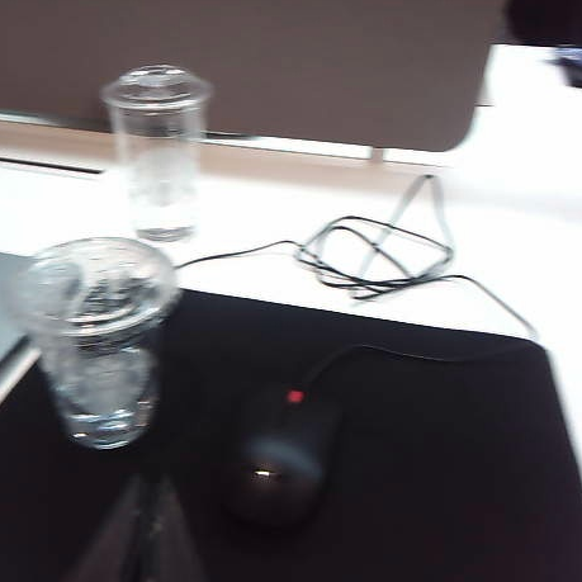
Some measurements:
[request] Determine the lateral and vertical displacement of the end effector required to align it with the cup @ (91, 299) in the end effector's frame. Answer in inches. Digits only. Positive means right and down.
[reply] (-2.2, 3.4)
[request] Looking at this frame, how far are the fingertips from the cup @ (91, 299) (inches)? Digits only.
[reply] 8.5
